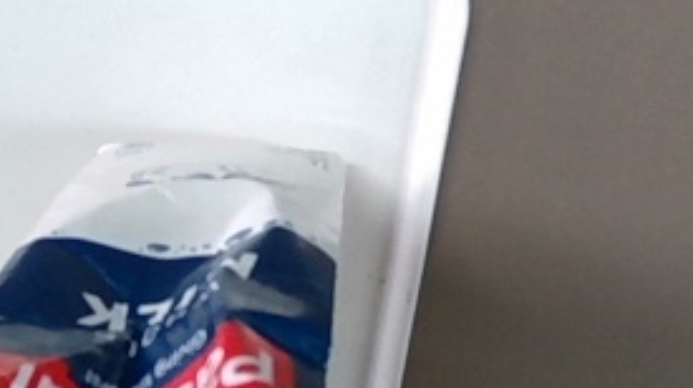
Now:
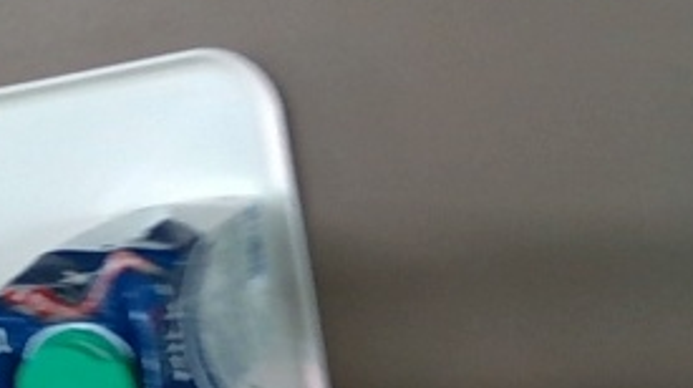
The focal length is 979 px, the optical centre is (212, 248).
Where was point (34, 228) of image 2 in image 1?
[55, 78]
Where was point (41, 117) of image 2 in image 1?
out of view
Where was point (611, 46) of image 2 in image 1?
out of view
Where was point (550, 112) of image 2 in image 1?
out of view
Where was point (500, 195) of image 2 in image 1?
out of view
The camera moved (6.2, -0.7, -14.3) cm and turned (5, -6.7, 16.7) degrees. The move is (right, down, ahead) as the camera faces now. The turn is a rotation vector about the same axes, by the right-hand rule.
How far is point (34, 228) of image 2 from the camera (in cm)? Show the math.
In image 1: (55, 78)
Lens distortion: small
Corrected for the turn = (55, 78) rotated by (-5, 6.7, -16.7) degrees = (141, 200)
Shift in x = 141 − 34 = 107 px
Pixels from centre = 141 − 212 = -71 px
Depth = (focal length × move right − pixels from centre × move ahead) / shift = (979 × 6.2 − (-71) × (-14.3)) / 107 = (6069.8 − 1015.3) / 107 = 5054.5 / 107 = 47.2 cm
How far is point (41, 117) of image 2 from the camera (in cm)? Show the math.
In image 1: out of view, so can't triangulate
Depth by eye ≈ 46.1 cm
